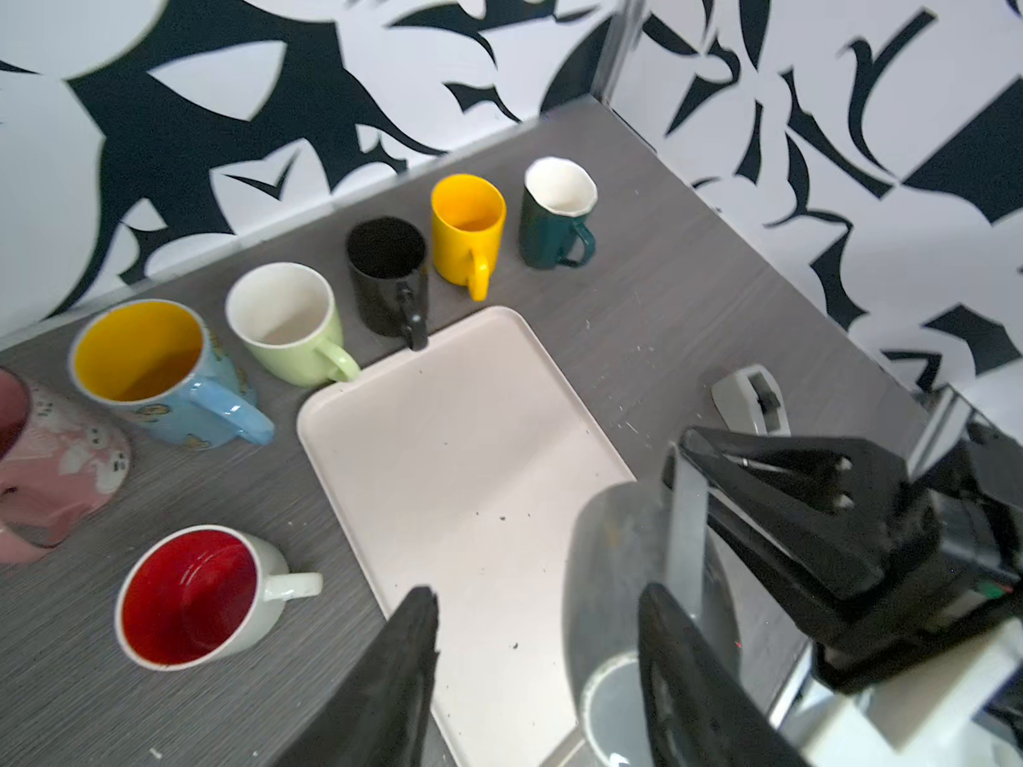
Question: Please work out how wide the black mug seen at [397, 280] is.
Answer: Roughly 2.8in.

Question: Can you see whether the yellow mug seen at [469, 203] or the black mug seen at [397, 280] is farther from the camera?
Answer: It would be the yellow mug.

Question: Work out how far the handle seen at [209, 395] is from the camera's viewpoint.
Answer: 12.9in from the camera.

